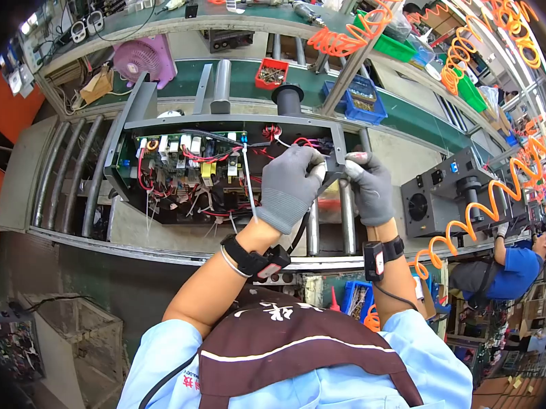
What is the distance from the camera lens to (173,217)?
0.598 m

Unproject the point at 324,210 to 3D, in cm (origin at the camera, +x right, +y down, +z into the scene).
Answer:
(21.7, 2.3, 86.8)

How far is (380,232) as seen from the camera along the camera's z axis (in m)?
0.327

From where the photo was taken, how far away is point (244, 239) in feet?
0.891

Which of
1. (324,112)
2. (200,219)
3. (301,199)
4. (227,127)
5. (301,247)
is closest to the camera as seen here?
(301,199)

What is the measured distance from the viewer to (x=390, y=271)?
12.44 inches

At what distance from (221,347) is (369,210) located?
0.295 meters

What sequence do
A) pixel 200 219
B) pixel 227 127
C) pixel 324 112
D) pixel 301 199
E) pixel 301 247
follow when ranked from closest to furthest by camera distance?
1. pixel 301 199
2. pixel 227 127
3. pixel 200 219
4. pixel 301 247
5. pixel 324 112

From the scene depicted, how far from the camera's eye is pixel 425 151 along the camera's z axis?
3.202 feet

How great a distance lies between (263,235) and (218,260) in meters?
0.079

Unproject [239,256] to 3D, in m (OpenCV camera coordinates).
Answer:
(-0.045, 0.068, 0.269)

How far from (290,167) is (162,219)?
510 mm

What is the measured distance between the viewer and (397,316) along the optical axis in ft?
0.906

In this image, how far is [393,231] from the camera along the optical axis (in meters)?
0.321

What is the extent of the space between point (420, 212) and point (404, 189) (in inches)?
5.54

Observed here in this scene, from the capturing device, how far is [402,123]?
0.978 m

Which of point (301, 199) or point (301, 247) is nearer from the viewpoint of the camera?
point (301, 199)

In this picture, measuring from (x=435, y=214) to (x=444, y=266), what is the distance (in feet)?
1.152

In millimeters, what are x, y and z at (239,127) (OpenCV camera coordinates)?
(-53, -121, 310)

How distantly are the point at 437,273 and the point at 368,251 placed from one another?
2.681ft

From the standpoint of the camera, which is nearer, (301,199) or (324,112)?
(301,199)

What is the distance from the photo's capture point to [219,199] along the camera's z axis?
1.803ft
